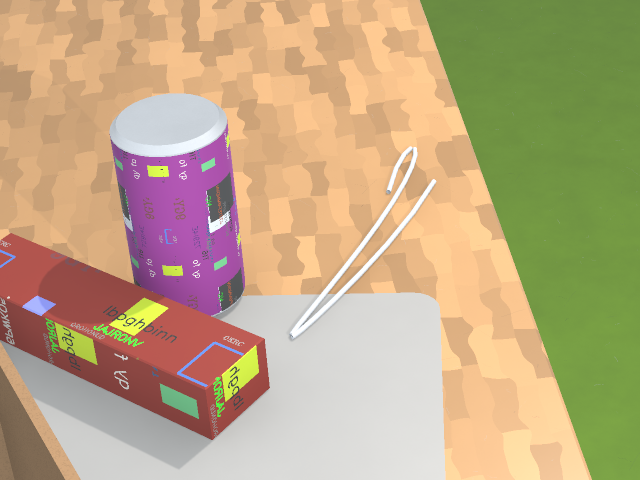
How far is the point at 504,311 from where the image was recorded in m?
0.845

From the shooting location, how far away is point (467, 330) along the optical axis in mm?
832

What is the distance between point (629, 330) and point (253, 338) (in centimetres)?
108.1

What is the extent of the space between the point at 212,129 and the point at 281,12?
1.363 feet

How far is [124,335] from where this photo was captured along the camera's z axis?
31.03 inches

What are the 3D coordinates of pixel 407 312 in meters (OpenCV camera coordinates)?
(0.051, 0.043, 0.849)

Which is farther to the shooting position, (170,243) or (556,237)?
(556,237)

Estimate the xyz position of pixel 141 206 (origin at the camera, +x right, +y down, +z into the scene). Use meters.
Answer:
(-0.100, -0.019, 0.808)

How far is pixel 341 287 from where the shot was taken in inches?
34.40

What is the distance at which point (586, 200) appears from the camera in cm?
201.6

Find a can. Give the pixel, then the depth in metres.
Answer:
(180,200), 0.801 metres

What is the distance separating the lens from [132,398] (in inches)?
31.27

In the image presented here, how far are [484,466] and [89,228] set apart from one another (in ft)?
1.096

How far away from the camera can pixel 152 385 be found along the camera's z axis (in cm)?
77.6

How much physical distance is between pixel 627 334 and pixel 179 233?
3.496 ft

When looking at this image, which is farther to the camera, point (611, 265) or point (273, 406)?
point (611, 265)

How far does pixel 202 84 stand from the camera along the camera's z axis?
1.097 meters

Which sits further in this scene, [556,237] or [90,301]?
[556,237]
